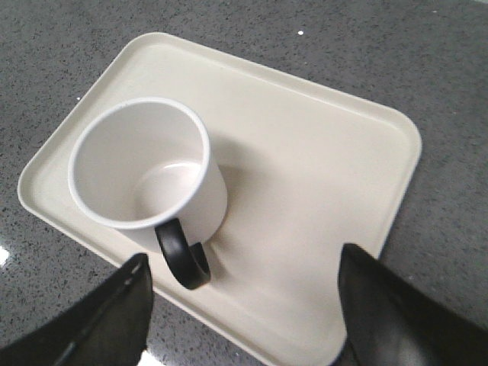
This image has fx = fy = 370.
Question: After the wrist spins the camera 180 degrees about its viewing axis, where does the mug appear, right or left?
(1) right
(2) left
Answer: 1

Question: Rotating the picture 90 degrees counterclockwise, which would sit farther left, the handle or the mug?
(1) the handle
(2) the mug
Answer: 2

